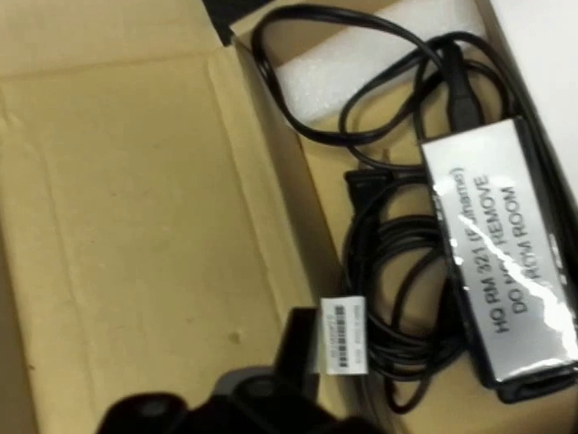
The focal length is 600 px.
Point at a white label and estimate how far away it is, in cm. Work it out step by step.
Position in the image: (343, 309)
Endpoints: (343, 298), (344, 374)
Span in the image = sqrt((344 - 343)^2 + (374 - 298)^2) = 76 px
Real span ≈ 3.2 cm
Distance from the camera = focal length * real span / span in the image = 600 * 3.2 / 76 = 25.3 cm
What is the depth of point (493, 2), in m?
0.306
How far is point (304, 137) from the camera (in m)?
0.327
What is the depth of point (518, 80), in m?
0.289
